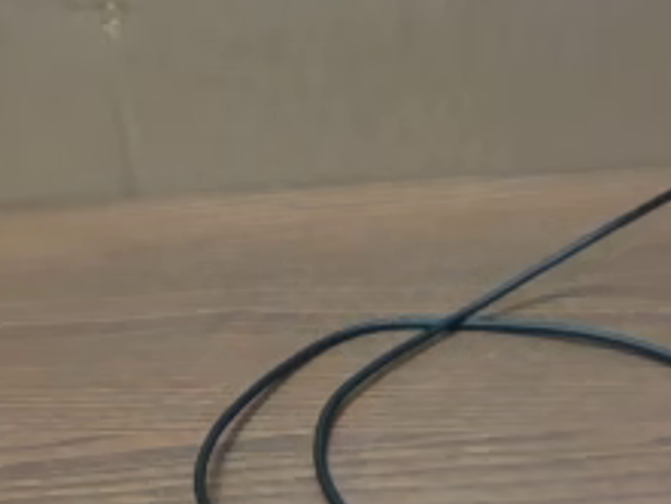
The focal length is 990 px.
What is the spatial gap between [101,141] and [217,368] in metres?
0.236

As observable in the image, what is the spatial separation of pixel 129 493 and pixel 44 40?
0.333 m

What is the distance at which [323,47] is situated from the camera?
1.979ft

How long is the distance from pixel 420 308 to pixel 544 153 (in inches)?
7.08

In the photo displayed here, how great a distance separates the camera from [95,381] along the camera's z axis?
1.486 ft

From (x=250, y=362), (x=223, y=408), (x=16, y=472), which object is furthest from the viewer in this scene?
(x=250, y=362)

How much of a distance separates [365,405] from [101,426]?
11.6 cm

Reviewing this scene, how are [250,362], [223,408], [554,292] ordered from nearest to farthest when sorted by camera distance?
[223,408] < [250,362] < [554,292]

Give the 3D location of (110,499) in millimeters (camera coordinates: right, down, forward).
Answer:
(-89, 98, 378)

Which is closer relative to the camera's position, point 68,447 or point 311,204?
point 68,447

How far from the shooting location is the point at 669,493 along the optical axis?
14.56 inches

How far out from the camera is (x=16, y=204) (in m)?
0.650

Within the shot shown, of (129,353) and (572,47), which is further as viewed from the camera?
(572,47)

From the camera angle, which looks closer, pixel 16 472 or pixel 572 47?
pixel 16 472

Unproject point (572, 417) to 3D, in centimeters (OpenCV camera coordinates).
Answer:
(9.4, 6.8, 41.3)

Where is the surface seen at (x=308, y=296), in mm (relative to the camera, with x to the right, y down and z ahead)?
(-16, 23, 512)

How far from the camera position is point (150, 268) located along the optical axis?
0.552m

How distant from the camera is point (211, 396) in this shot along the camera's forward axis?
43.7cm

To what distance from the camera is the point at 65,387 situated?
0.451 metres

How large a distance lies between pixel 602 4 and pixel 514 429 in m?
0.287

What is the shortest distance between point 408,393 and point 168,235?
8.60 inches

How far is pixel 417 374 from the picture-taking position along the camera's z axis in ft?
1.461

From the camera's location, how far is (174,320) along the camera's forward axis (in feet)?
1.643
